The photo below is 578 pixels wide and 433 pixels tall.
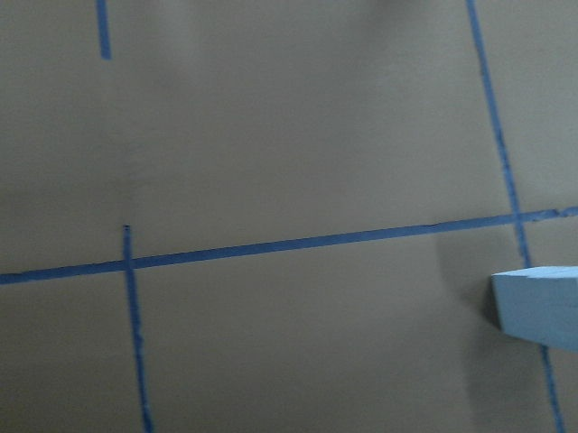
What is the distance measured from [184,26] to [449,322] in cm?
40.8

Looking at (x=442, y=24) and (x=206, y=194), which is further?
(x=442, y=24)

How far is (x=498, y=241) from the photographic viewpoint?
0.441 metres

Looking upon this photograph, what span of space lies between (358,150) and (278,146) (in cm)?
8.4

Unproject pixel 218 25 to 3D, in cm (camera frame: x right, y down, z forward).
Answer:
(-7.4, -20.2, 43.9)

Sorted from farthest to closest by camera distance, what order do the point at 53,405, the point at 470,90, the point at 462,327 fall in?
the point at 470,90, the point at 462,327, the point at 53,405

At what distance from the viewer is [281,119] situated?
1.423 ft

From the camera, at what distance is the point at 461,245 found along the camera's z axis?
0.437 metres

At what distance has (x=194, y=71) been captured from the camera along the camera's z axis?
16.95 inches

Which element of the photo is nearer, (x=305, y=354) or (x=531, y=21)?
(x=305, y=354)

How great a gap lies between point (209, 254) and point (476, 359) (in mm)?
287

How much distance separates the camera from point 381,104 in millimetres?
446

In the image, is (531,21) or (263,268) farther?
(531,21)

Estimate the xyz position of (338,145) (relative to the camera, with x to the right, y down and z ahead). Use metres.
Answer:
(0.051, -0.076, 0.437)

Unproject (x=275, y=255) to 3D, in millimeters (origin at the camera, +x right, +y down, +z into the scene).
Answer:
(-13, 37, 417)

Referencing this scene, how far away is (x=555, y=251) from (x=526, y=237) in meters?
0.035

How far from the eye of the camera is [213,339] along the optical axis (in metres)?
0.402

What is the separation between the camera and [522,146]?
456 mm

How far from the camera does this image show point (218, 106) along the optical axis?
1.407 ft

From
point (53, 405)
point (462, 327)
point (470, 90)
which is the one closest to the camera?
point (53, 405)

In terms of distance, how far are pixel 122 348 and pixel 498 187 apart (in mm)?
413

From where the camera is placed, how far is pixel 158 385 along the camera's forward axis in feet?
1.288

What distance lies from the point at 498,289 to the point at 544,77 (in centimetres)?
24.6
